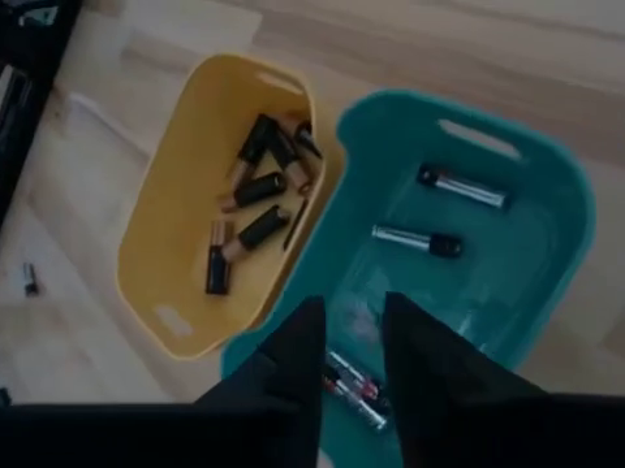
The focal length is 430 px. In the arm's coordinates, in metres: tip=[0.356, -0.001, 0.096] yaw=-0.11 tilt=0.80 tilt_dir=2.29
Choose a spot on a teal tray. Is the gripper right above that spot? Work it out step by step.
Teal tray: at (513, 260)
Where the gripper would land: (470, 304)
Error right in the picture ≈ 0.019 m
Error up in the picture ≈ 0.019 m
Picture right, in the arm's axes = (cos(yaw), sin(yaw)) = (cos(-0.11), sin(-0.11)) = (0.994, -0.110)
Picture up, in the arm's axes = (-sin(yaw), cos(yaw)) = (0.110, 0.994)
Move = error right · picture right + error up · picture up = 0.019 · (0.994, -0.110) + 0.019 · (0.110, 0.994) = (0.021, 0.017) m
Goal = tip + move = (0.356, -0.001) + (0.021, 0.017) = (0.377, 0.016) m
Length of the move = √(0.021² + 0.017²) = 0.027 m
Lined up (within 0.02 m)? 0.027 ≥ 0.02, so no
